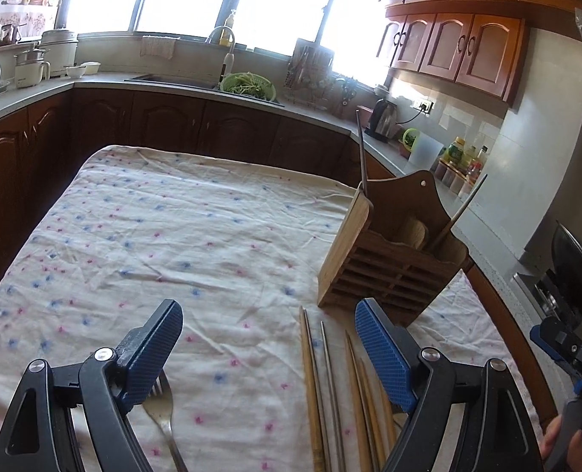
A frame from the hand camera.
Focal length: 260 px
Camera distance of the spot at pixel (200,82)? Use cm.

About 128.4 cm

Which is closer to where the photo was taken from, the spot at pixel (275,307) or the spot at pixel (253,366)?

The spot at pixel (253,366)

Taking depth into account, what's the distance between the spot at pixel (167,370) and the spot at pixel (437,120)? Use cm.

About 172.1 cm

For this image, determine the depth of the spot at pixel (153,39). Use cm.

About 112.9 cm

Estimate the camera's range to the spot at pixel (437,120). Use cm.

About 131.4 cm

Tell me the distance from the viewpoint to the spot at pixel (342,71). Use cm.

About 166.5 cm

